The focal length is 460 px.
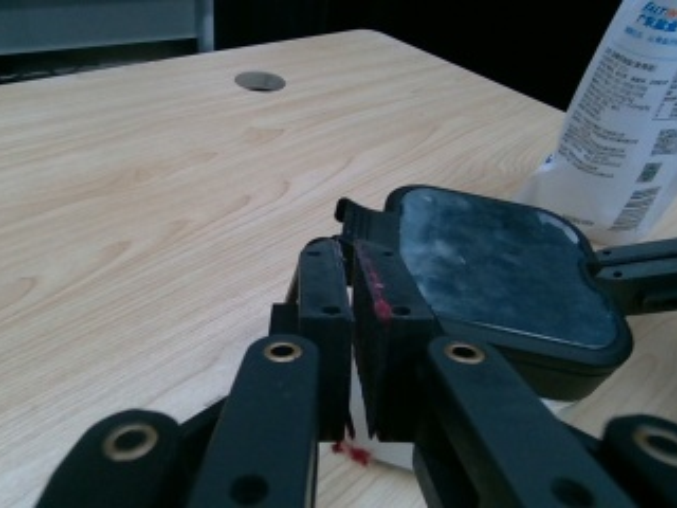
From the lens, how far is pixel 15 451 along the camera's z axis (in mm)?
160

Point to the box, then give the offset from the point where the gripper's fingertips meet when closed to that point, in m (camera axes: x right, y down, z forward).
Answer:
(654, 104), offset (0.169, -0.088, 0.146)

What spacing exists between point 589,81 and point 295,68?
0.29 metres

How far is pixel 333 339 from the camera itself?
0.08 metres

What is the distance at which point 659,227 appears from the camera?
355mm

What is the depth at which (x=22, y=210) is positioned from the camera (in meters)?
0.25

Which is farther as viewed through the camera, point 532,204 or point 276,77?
point 276,77

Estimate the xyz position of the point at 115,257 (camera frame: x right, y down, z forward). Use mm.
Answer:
(-121, 2, 240)

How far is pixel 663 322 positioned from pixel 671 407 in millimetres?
62

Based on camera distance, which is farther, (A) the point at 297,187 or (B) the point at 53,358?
(A) the point at 297,187

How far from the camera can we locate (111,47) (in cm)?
144.4

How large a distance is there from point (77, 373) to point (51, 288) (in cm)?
5.5

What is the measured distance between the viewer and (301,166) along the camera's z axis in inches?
13.33

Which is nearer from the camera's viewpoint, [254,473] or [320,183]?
[254,473]

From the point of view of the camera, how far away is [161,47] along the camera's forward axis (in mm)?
1547

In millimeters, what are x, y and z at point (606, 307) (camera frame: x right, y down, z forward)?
(83, 17, 150)

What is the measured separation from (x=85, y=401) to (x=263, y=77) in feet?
1.19

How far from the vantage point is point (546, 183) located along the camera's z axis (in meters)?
0.31
